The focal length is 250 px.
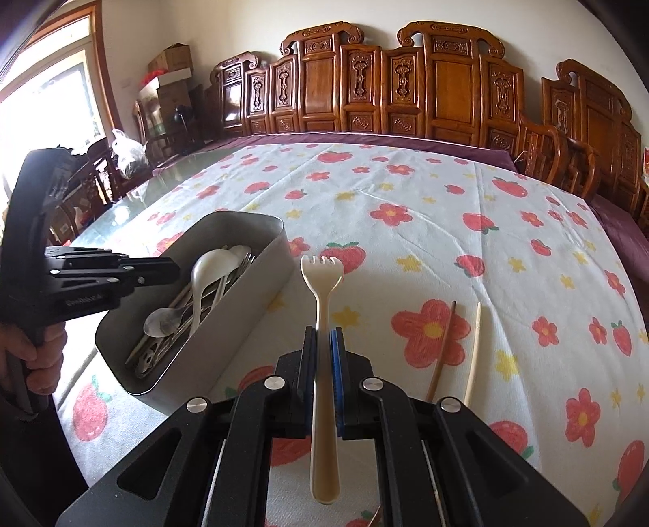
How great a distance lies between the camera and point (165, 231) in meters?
0.382

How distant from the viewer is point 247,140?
52.16 inches

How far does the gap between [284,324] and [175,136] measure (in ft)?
6.321

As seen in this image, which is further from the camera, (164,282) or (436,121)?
(436,121)

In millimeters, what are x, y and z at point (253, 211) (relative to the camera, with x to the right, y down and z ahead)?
(-109, -97, 372)

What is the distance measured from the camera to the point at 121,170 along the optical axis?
1265 millimetres

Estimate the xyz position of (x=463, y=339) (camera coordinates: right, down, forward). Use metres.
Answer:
(0.116, 0.055, 0.178)

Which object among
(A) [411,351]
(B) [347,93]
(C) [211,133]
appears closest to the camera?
(A) [411,351]

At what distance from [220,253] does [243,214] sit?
0.055 m

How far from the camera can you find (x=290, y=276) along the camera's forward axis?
257 millimetres

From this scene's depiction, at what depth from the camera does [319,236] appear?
11.90 inches

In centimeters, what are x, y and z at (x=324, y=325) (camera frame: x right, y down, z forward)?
(0.1, 2.7, 12.7)

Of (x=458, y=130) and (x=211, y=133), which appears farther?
(x=211, y=133)

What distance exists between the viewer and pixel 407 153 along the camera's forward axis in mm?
499

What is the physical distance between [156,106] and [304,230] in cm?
196.5

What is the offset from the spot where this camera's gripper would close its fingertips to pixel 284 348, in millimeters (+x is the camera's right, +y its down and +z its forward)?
(-33, 25, 68)

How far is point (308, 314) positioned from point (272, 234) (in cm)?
9.5

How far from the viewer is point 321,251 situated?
0.281 meters

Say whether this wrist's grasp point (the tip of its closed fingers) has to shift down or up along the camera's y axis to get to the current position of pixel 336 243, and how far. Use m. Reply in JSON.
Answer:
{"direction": "up", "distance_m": 0.071}

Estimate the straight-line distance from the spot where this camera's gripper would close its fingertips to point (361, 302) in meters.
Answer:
0.099

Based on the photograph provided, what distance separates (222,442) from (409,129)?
1.276 m

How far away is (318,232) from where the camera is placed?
1.013 ft

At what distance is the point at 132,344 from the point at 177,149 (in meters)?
1.833

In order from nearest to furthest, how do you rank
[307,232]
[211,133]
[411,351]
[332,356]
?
[332,356] → [411,351] → [307,232] → [211,133]

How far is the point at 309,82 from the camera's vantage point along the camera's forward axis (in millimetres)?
1095

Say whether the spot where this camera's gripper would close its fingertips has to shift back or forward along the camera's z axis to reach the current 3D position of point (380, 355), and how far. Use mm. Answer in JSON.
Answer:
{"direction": "forward", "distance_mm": 53}

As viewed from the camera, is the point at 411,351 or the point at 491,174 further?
the point at 491,174
